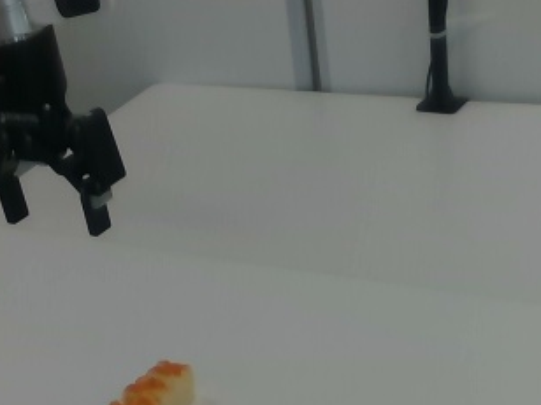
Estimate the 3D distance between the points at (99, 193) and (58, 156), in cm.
4.3
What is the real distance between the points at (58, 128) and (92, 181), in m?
0.047
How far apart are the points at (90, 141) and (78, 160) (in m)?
0.037
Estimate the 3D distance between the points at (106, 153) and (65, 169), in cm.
3.5
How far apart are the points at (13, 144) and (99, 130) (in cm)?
8.5
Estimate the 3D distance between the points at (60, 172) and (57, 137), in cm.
2.8
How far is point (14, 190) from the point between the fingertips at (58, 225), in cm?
5.1
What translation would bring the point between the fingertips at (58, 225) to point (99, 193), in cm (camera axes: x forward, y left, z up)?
-4.8, -4.2, 2.1
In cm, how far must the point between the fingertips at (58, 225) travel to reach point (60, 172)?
7.1
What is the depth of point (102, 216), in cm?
86.3
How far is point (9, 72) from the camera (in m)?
0.797
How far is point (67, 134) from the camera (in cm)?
84.7
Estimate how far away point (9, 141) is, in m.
0.851
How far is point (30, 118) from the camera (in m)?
0.836
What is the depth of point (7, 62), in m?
0.793
